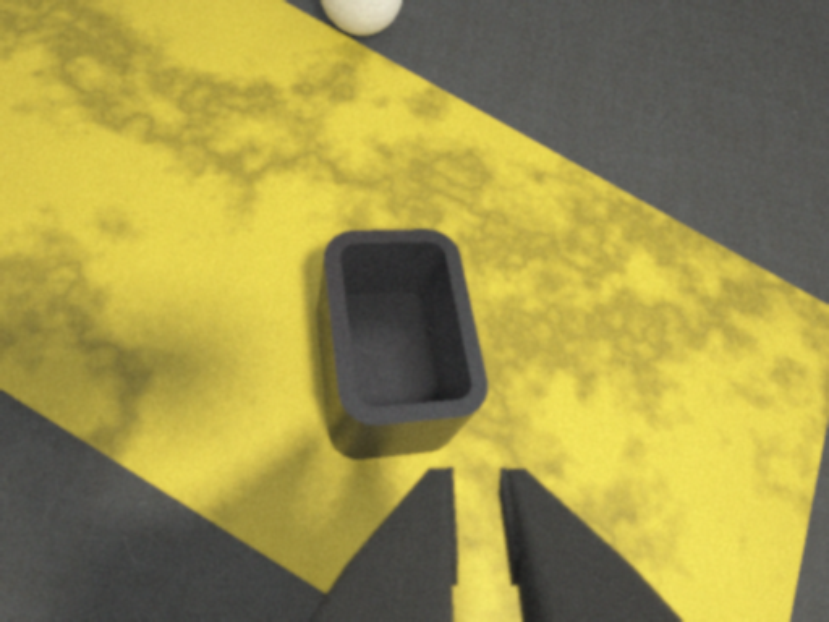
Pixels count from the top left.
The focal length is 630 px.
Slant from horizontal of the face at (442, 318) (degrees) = 90
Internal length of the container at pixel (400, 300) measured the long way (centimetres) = 6
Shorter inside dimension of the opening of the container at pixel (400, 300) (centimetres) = 4
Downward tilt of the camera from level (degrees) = 61
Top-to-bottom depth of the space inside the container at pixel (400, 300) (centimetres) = 4
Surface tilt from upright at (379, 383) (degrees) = 90
